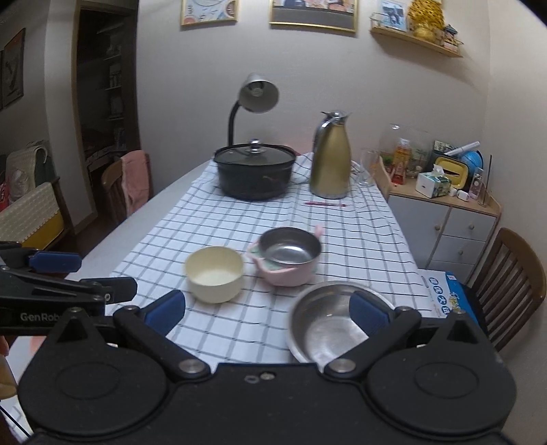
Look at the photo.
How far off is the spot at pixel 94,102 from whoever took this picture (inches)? approximately 97 in
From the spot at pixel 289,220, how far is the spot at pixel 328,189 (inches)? approximately 8 in
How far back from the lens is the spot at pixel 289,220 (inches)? approximately 27 in
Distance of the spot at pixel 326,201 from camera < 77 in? yes
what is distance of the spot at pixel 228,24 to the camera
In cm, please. approximately 88 cm
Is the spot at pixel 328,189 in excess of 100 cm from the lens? no
